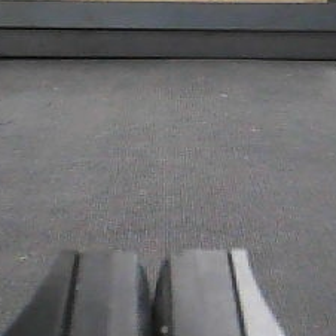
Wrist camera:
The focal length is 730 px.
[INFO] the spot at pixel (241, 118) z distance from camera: 730 millimetres
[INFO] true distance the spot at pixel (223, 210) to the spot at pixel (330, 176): 112 millimetres
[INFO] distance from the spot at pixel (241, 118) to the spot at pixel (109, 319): 645 millimetres
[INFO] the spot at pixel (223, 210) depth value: 539 millimetres
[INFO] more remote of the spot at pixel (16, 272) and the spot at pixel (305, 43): The spot at pixel (305, 43)
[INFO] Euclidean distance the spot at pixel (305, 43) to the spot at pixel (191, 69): 158 millimetres
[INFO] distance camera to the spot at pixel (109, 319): 93 millimetres
